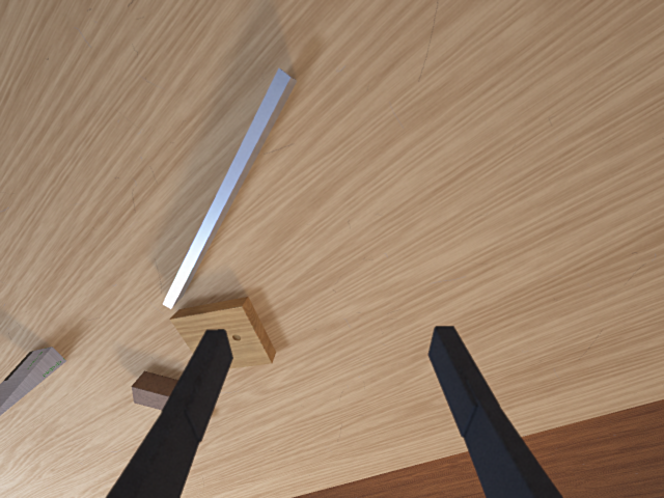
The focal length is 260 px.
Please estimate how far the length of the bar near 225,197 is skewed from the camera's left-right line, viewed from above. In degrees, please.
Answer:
55°
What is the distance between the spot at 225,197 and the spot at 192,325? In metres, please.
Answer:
0.18 meters
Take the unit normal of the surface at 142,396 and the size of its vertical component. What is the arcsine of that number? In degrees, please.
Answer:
90°
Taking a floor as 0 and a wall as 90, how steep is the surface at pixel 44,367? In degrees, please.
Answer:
90°
